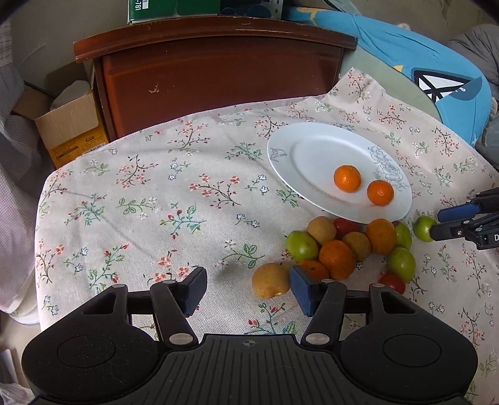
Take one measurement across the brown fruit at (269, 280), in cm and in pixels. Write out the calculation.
Physical size ≈ 2.6 cm
Opposite edges: (269, 263), (271, 298)
Apparent size = √((271 − 269)² + (298 − 263)²) = 35 px
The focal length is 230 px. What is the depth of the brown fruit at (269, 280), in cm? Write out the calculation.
Distance from the camera = focal length × physical size / apparent size = 230 × 2.6 / 35 = 17.1 cm
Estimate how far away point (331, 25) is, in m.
0.366
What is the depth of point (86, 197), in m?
0.218
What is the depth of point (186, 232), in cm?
20.7
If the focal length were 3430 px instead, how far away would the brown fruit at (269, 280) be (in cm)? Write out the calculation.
Distance from the camera = focal length × physical size / apparent size = 3430 × 2.6 / 35 = 254.8 cm
